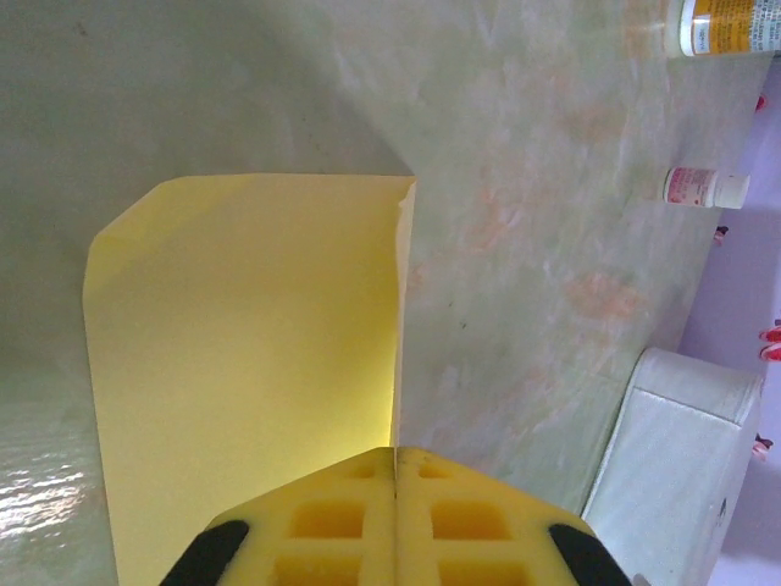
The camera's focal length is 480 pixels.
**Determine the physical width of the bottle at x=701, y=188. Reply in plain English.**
Measured across, the bottle at x=701, y=188 comes to 0.028m.

